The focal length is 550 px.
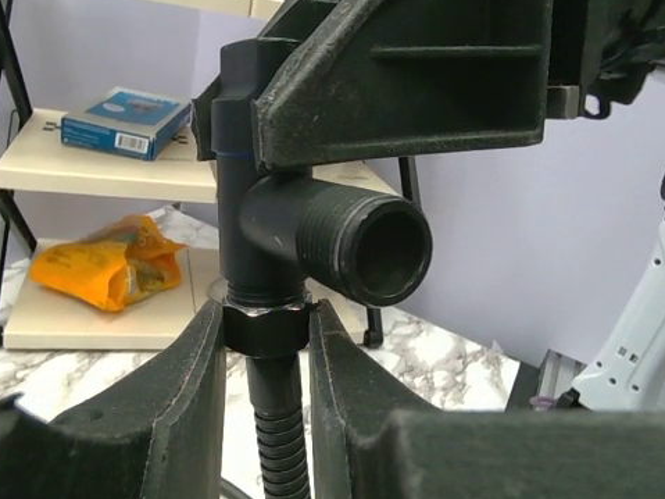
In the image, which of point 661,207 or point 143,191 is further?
point 661,207

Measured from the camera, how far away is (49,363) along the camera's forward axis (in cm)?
62.0

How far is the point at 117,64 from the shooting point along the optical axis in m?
0.84

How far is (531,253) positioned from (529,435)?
0.86 m

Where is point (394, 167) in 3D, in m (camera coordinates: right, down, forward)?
(0.102, -0.135, 0.903)

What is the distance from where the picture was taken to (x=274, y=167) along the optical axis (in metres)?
0.12

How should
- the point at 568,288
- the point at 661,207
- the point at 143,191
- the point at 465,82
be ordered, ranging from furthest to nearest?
1. the point at 568,288
2. the point at 661,207
3. the point at 143,191
4. the point at 465,82

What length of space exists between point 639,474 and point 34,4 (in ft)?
2.77

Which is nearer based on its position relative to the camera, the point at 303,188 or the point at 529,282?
the point at 303,188

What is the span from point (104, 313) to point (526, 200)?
24.42 inches

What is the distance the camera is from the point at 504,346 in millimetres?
912

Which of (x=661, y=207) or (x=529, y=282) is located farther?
(x=529, y=282)

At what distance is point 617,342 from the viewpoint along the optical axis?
51.3 cm

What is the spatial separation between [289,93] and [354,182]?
0.61 metres

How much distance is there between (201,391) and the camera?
0.09 meters

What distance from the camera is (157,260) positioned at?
2.450 ft

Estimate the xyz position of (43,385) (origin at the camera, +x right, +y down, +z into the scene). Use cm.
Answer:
(-32.6, 15.4, 59.1)

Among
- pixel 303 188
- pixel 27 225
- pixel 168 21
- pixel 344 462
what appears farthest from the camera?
pixel 168 21

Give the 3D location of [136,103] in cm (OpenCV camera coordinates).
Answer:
(-27.1, -20.2, 73.3)

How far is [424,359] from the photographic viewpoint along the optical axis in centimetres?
79.9

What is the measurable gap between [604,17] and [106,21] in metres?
0.82

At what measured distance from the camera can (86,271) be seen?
0.66 metres

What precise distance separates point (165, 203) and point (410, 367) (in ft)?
1.93
